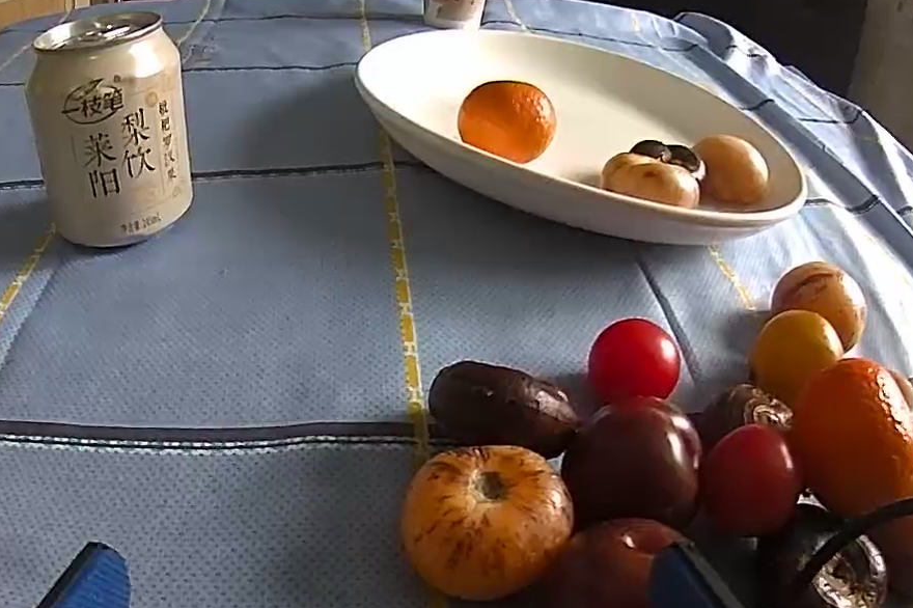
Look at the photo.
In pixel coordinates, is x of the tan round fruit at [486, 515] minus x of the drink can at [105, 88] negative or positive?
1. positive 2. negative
1

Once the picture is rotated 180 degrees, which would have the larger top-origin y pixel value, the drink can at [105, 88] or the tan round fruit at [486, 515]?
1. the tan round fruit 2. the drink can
2

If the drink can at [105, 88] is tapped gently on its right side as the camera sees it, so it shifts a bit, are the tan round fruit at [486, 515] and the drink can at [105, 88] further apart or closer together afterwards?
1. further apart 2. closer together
1

